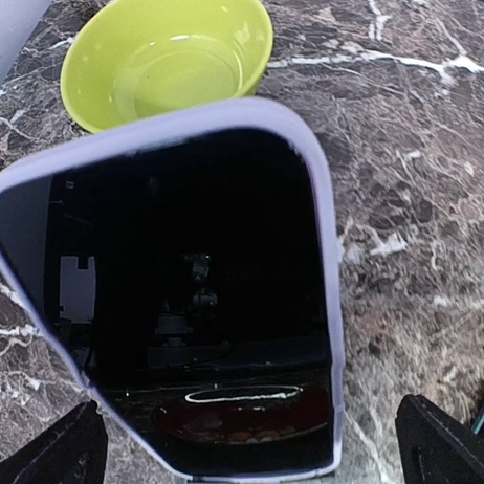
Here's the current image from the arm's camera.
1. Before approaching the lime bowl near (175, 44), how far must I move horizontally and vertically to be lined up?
left by 4.7 centimetres / up by 11.3 centimetres
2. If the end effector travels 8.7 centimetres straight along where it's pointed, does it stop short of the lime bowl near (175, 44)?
yes
